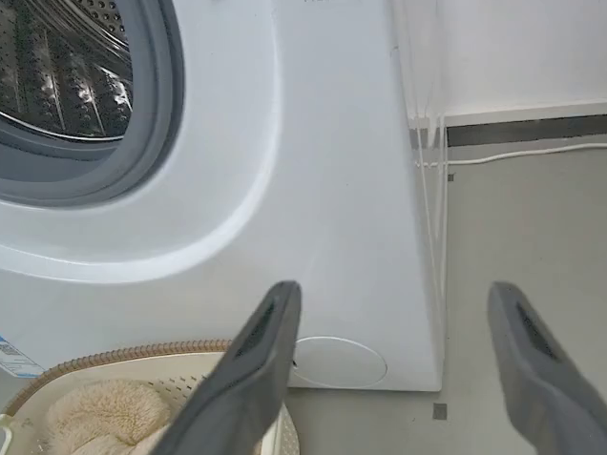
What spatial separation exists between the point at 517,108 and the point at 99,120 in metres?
0.654

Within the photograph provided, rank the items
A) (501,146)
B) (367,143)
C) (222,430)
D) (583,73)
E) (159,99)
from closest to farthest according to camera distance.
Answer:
(222,430) → (367,143) → (159,99) → (583,73) → (501,146)

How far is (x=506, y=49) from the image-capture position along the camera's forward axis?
0.746 m

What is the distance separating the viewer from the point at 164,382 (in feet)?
1.767

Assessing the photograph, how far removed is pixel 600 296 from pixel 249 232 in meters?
0.481

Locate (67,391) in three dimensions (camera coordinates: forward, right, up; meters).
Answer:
(0.534, -0.255, -0.179)

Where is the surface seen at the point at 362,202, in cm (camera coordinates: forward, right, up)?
(33.5, 4.2, 1.8)

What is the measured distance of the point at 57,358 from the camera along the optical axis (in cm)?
63.5

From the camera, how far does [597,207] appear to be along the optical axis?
0.680m

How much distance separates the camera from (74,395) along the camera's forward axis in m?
0.523

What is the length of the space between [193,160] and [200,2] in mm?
119

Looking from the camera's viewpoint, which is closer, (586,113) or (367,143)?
(367,143)

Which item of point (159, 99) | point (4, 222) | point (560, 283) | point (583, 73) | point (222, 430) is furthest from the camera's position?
point (583, 73)

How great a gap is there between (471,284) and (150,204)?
1.460 feet

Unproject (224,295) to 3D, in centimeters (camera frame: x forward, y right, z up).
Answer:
(45.0, -7.3, -6.4)

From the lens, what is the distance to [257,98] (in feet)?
1.053

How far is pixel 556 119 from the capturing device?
791 mm

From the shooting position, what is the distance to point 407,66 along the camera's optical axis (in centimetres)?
28.3

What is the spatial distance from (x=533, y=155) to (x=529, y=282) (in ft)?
1.021

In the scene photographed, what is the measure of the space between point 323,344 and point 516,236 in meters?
0.391

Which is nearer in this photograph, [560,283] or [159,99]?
[159,99]

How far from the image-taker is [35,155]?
49.0 centimetres

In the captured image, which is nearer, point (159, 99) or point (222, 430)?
point (222, 430)
